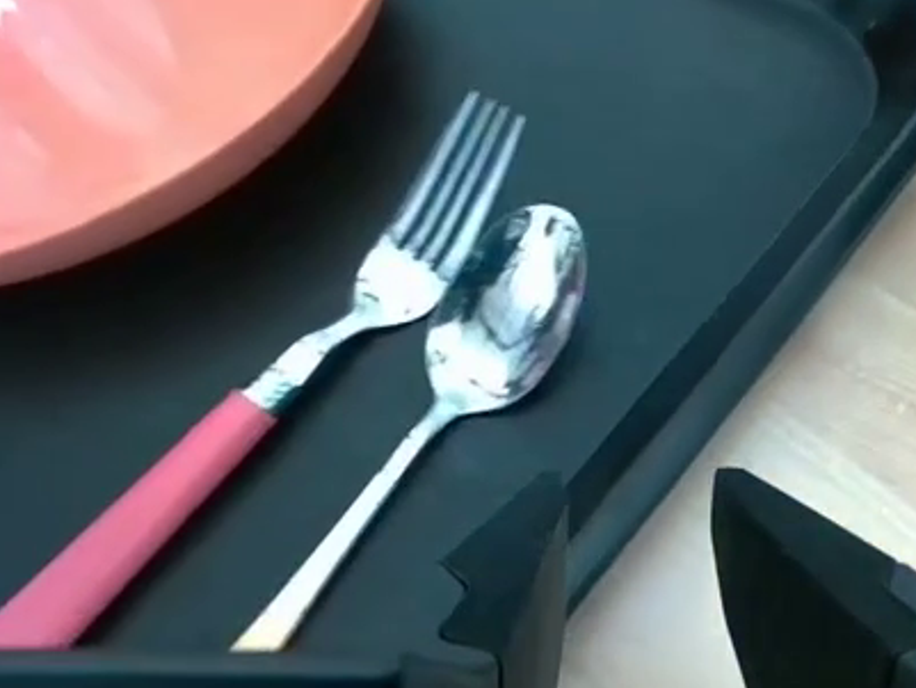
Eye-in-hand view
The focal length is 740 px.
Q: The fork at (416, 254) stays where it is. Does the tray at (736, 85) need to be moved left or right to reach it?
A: left
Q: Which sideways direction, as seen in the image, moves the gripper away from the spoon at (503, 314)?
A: right
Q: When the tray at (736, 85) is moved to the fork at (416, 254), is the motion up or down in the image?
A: down
